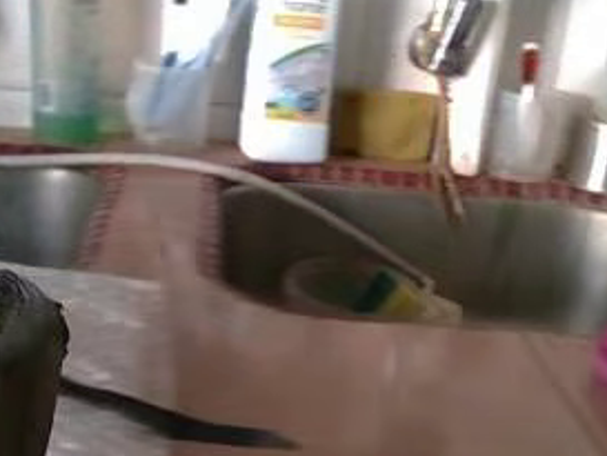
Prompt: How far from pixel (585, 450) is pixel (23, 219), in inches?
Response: 21.5 in

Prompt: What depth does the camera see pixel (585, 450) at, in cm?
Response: 39.6 cm

